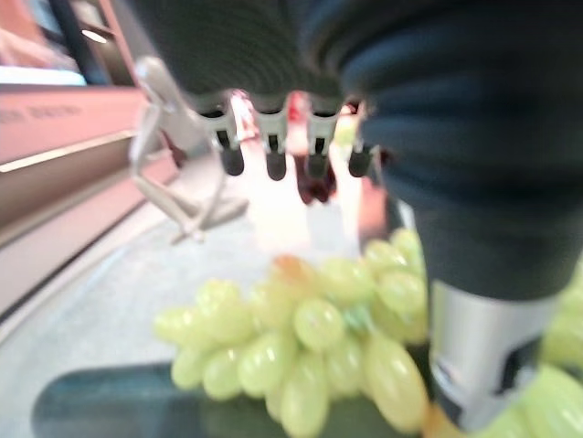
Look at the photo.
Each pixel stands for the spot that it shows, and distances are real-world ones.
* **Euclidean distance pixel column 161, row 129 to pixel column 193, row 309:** 9.8 inches
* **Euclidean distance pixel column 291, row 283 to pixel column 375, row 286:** 1.4 inches
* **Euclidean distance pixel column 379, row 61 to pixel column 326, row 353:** 4.1 inches
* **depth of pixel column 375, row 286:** 4.7 inches
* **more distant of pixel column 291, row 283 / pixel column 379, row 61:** pixel column 291, row 283
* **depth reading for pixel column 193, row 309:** 5.3 inches
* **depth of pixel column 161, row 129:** 12.5 inches
